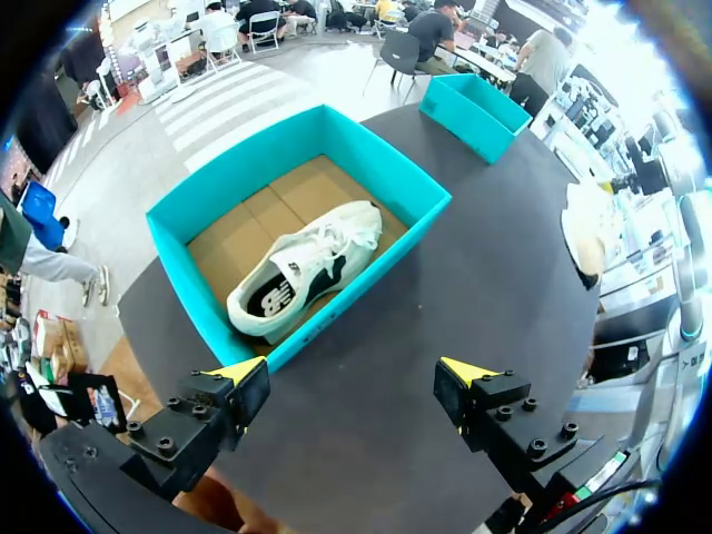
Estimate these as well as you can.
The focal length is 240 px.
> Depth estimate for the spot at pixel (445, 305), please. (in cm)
About 41.3 cm.
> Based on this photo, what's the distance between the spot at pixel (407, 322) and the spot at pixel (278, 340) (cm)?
About 21.7 cm.
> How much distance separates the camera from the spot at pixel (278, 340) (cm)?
About 34.7 cm.
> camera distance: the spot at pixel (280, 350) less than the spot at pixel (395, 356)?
Yes.
